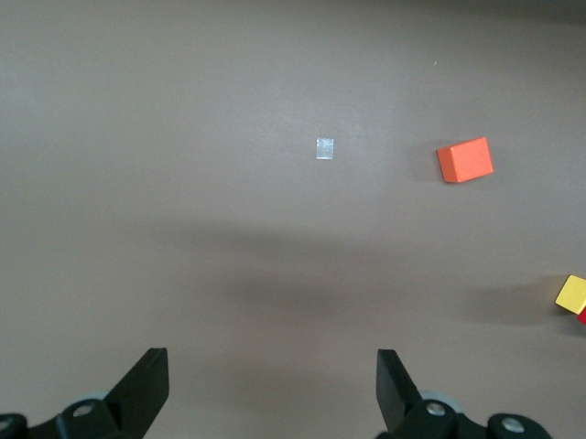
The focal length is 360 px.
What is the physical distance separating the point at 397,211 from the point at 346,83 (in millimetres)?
199

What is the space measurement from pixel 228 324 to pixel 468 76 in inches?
20.00

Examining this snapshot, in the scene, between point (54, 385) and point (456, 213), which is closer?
point (456, 213)

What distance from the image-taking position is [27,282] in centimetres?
54.9

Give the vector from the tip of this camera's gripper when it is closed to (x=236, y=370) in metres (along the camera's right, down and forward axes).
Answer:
(-0.084, 0.173, 0.400)

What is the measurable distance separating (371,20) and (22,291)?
26.08 inches

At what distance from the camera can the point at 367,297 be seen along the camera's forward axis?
0.545m

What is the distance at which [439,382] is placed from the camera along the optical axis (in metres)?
0.562

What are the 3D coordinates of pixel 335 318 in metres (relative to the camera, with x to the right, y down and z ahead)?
(0.062, 0.148, 0.550)

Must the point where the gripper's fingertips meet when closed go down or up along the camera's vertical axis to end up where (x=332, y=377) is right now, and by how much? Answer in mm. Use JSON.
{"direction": "down", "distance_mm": 183}

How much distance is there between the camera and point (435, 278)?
1.768 feet

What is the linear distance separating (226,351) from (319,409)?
177 millimetres

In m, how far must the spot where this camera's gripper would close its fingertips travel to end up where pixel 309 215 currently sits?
0.372

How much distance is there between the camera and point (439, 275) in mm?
538

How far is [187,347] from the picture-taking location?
560mm

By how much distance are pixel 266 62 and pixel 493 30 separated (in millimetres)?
317

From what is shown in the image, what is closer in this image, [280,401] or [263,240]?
[263,240]

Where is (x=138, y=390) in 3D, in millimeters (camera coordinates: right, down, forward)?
(-54, 58, 121)

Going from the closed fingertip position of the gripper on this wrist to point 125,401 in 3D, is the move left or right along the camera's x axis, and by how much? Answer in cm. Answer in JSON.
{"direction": "left", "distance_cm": 4.5}

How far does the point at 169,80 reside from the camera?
0.503 metres

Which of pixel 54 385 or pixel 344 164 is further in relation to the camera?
pixel 54 385

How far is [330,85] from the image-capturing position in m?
0.501

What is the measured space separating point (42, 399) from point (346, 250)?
55.2 centimetres

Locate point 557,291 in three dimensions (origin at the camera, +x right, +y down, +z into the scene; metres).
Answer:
(0.401, 0.104, 0.539)

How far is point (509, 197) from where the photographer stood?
520mm
